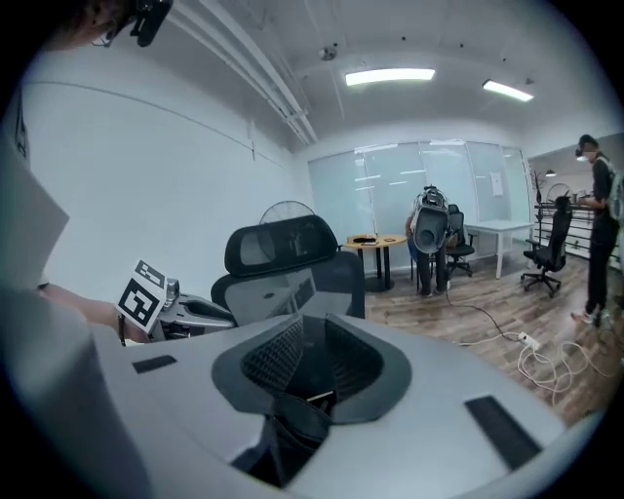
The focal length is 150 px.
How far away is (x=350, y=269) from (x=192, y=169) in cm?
145.4

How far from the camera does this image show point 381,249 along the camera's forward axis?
2.79 meters

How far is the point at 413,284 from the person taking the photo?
225.9 centimetres

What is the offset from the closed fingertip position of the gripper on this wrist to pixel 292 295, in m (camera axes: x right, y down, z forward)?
(-0.067, 0.123, 0.394)

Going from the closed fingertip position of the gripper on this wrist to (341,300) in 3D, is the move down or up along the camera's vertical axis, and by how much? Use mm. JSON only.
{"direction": "down", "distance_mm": 144}

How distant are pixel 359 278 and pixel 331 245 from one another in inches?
6.33

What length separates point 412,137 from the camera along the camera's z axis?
2360 millimetres

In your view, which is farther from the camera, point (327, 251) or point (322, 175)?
point (322, 175)

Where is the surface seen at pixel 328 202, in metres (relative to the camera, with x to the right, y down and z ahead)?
(0.304, -0.943, 3.123)

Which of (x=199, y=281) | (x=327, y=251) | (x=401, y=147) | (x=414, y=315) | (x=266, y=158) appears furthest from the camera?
(x=401, y=147)

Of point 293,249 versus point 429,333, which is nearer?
point 293,249

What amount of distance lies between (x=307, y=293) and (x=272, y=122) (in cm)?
329.7

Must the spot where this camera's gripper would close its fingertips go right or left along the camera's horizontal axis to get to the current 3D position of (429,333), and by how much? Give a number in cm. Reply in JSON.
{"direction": "right", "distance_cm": 118.7}

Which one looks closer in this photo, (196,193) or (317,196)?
(196,193)

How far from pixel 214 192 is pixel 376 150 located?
10.022 feet

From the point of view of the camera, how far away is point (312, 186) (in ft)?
10.34

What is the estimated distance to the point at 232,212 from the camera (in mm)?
1417

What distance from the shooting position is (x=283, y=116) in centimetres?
188.3

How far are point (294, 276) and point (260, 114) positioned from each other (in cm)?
293.4

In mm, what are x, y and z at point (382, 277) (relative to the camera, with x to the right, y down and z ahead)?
(1403, 649, 2827)

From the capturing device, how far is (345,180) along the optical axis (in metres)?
2.94

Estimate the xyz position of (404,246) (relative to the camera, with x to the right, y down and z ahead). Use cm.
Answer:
(194.1, 1.1, 289.8)

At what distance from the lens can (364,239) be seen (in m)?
2.27

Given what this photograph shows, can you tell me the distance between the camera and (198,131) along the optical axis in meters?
0.97

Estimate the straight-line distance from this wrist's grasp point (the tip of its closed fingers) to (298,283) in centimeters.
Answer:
41.4

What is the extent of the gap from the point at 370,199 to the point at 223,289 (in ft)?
9.96

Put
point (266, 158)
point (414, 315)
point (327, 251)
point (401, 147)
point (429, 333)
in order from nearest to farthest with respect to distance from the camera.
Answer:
point (327, 251) → point (429, 333) → point (414, 315) → point (266, 158) → point (401, 147)
